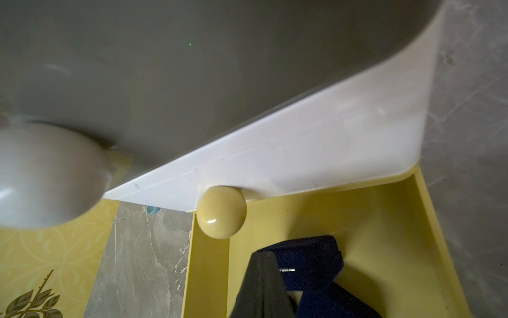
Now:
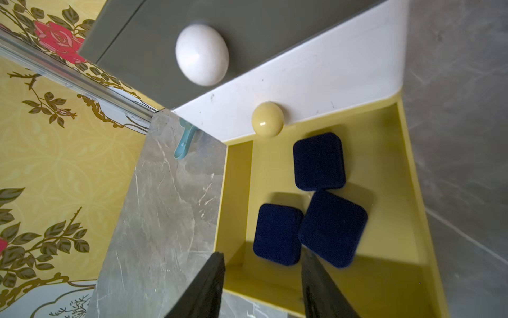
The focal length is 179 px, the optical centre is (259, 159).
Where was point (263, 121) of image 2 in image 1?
[211, 218]
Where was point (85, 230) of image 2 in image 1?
[57, 297]
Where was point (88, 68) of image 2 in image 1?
hidden
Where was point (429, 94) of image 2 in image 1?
[447, 136]
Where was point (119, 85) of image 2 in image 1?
hidden
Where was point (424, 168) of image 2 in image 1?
[461, 251]
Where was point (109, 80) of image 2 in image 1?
hidden
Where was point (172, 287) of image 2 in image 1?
out of view
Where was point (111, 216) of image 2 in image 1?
[90, 274]
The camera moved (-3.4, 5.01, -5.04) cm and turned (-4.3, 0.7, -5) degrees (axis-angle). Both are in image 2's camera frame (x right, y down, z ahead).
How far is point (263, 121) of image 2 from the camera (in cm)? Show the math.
In image 1: (211, 218)
Lens distortion: small
Without the rotation = (211, 218) rotated by (4.3, -0.7, 5) degrees = (205, 199)
Shift in y = 199 - 121 = 78 px
Pixels from centre = 199 - 159 = 40 px
Depth = (focal length * move down - pixels from centre * move ahead) / shift = (179 * 5.01 - 40 * (-5.04)) / 78 = (896.79 - (-201.6)) / 78 = 1098.39 / 78 = 14.1 cm
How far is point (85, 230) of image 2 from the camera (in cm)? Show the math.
In image 1: (57, 297)
Lens distortion: small, but non-square pixels can throw off triangulation
Depth by eye: about 50.2 cm
